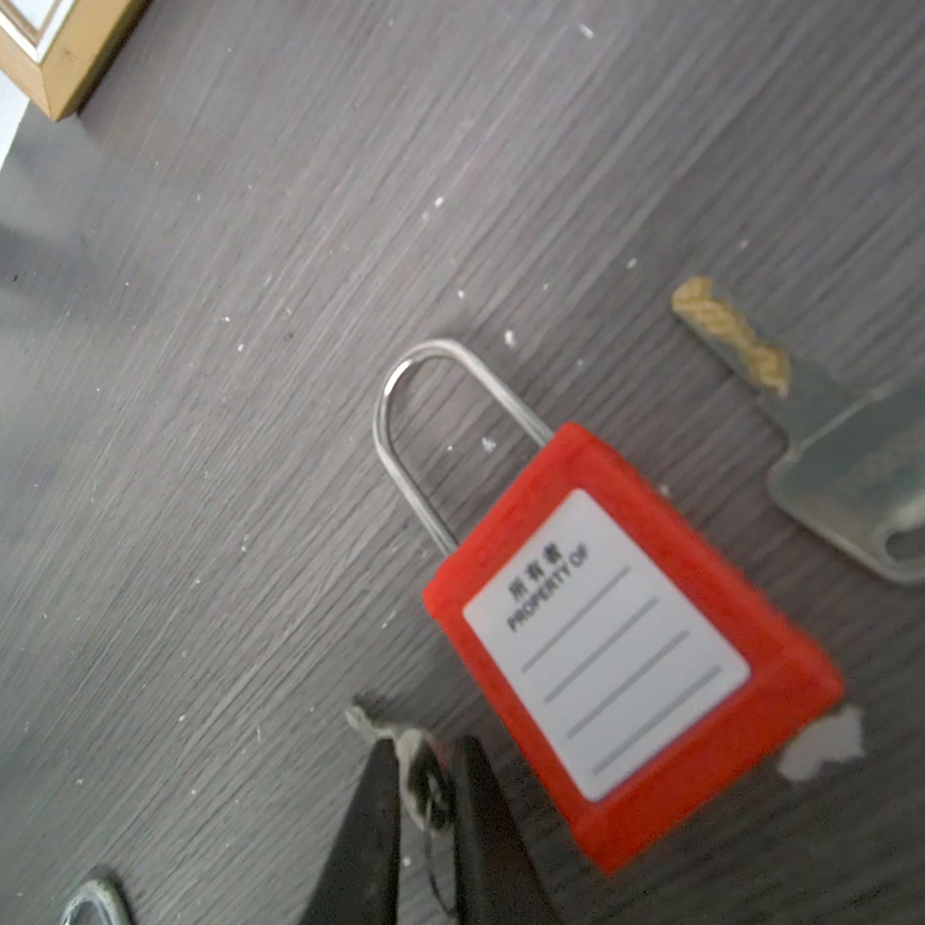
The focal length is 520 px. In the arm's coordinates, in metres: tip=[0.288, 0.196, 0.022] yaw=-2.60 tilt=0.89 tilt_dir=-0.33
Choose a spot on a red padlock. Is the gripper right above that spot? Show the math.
Red padlock: at (625, 656)
Spot straight below the gripper: (443, 754)
Offset right in the image ≈ 0.040 m
Offset up in the image ≈ 0.022 m
Image right, in the arm's axes = (cos(yaw), sin(yaw)) = (cos(-2.60), sin(-2.60)) = (-0.857, -0.516)
Image up, in the arm's axes = (-sin(yaw), cos(yaw)) = (0.516, -0.857)
Move = offset right × image right + offset up × image up = 0.040 × (-0.857, -0.516) + 0.022 × (0.516, -0.857) = (-0.023, -0.039) m
New position = tip + move = (0.288, 0.196) + (-0.023, -0.039) = (0.265, 0.157) m
Distance to move = √((-0.023)² + (-0.039)²) = 0.045 m
Lined up (within 0.02 m)? 0.045 ≥ 0.02, so no
